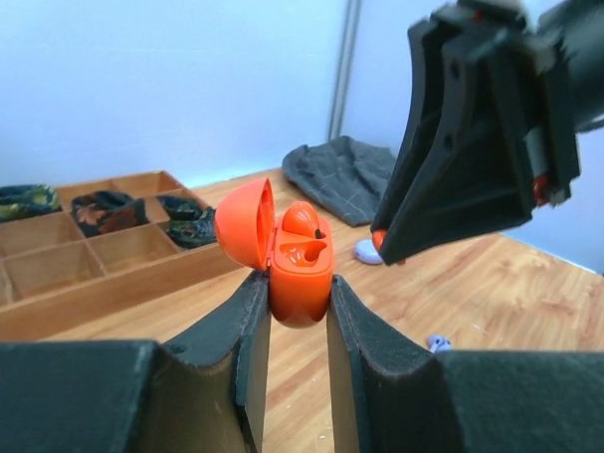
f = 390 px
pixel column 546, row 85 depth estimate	5.9 in.
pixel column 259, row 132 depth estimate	33.0 in.
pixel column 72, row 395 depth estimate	1.2 in.
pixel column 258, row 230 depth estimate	4.8 in.
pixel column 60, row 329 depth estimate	15.4 in.
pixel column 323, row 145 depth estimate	32.0 in.
